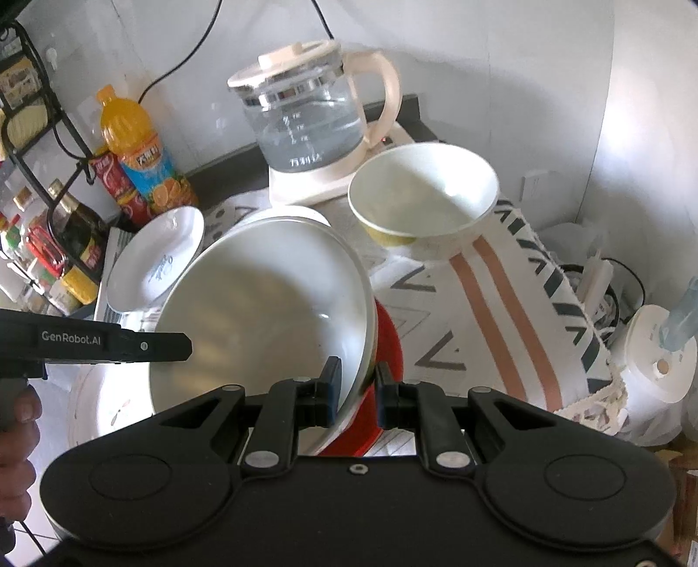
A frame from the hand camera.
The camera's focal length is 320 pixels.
From the camera, how far is point 165,353, in inches? A rough figure will do. 6 in
From the camera, how far is point 279,81, in inches? A rough figure will do. 12 in
From the camera, how far is point 565,82, in inches? A rough figure will do. 20 in
From the camera, how far is point 260,171, in inches? A rough figure will do. 20 in
From the camera, how far is point 455,337, in inches? A rough figure will do. 11 in
From the camera, how far is point 107,336, in inches? A rough figure will do. 5 in
How far is point 391,118 from where the picture was taken, in inches? A rough figure will do. 16 in
how far is it point 455,337 to point 565,82
Report lengths in inches. A rough figure will do. 27 in
